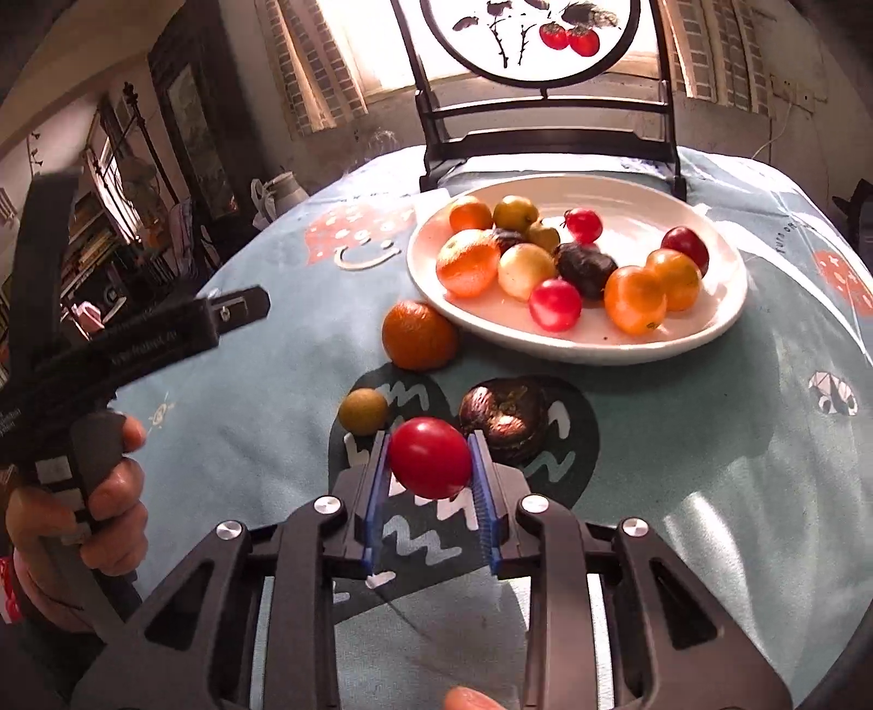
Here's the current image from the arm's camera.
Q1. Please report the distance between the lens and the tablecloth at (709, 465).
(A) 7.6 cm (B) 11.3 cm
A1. (B)

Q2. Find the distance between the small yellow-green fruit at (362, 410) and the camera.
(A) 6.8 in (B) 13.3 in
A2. (A)

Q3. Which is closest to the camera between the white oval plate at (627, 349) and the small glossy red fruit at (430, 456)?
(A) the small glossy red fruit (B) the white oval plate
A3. (A)

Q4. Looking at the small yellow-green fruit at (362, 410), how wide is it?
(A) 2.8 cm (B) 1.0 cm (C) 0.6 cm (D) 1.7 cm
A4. (A)

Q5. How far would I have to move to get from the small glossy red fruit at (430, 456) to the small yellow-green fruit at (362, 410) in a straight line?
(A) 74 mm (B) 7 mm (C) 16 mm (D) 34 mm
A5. (A)

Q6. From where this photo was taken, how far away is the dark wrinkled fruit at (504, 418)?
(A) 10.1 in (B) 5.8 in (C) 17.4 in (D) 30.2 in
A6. (B)

